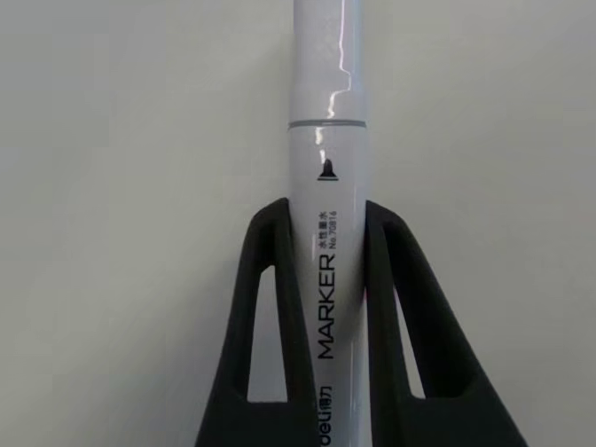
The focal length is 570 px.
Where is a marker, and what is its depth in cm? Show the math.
Pixel: (328, 96)
Edges: (292, 217), (364, 216)
Apparent span = √((364 - 292)² + (217 - 216)²) = 72 px
Real span ≈ 1.5 cm
Distance from the camera = focal length · real span / apparent span = 570 · 1.5 / 72 = 11.9 cm
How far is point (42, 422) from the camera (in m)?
0.152
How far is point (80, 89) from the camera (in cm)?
15.1
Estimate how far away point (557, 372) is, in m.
0.149
